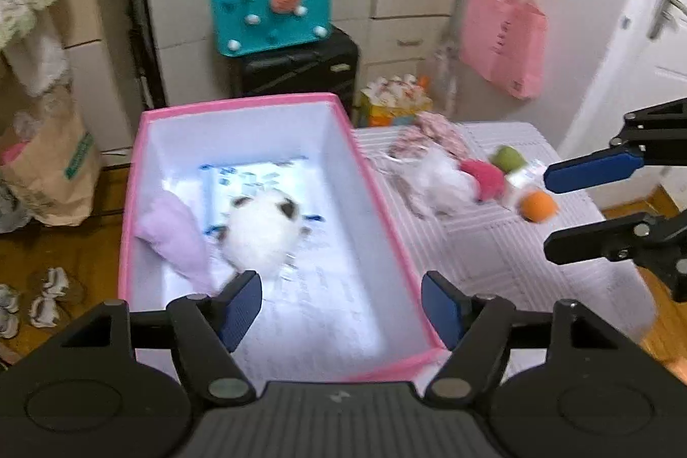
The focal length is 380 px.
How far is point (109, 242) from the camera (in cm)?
109.9
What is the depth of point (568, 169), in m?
0.178
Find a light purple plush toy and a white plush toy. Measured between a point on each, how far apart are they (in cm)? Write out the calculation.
Light purple plush toy: pixel (168, 225), depth ≈ 30.4 cm
White plush toy: pixel (261, 232), depth ≈ 32.5 cm
Difference in the image plane ≈ 8.0 cm
Depth difference = 32.5 - 30.4 = 2.1 cm
Distance = √(difference in the image plane² + depth difference²) = √(8.0² + 2.1²) = 8.3 cm
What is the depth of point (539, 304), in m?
0.369
